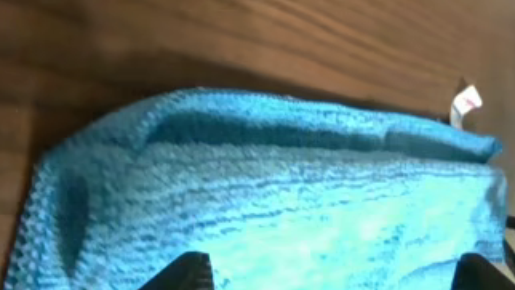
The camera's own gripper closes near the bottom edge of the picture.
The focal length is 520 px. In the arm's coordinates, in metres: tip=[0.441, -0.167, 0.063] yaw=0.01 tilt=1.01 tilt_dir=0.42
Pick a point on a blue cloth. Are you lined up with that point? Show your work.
Blue cloth: at (335, 199)
Spot straight below the gripper: (157, 223)
Gap right in the image: about 0.073 m
Gap up in the image: about -0.013 m, ignoring height (the point only appears above the landing spot because of the viewpoint)
Image right, in the arm's axes = (cos(yaw), sin(yaw)) = (cos(0.01), sin(0.01)) = (1.000, 0.010)
Image up, in the arm's axes = (-sin(yaw), cos(yaw)) = (-0.010, 1.000)
Move = gap right * image right + gap up * image up = 0.073 * (1.000, 0.010) + (-0.013) * (-0.010, 1.000) = (0.073, -0.012) m
Target = tip + move = (0.441, -0.167) + (0.073, -0.012) = (0.514, -0.179) m
Distance to move = sqrt(0.073^2 + (-0.012)^2) = 0.074 m
Lined up (within 0.02 m)? 0.074 >= 0.02, so no
